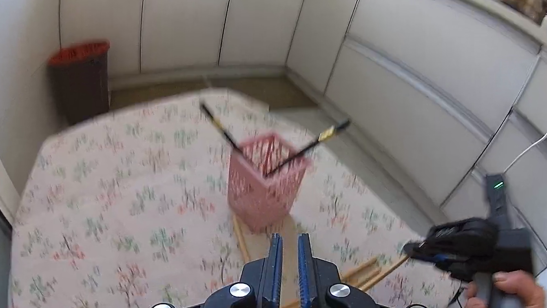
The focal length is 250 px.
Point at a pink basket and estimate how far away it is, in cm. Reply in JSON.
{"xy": [261, 201], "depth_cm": 29.3}
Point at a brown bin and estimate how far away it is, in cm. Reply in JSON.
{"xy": [88, 83], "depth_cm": 63.7}
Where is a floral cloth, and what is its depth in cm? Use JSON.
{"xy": [122, 223], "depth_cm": 28.5}
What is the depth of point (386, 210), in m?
0.436
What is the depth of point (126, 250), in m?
0.261
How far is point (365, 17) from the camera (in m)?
0.840
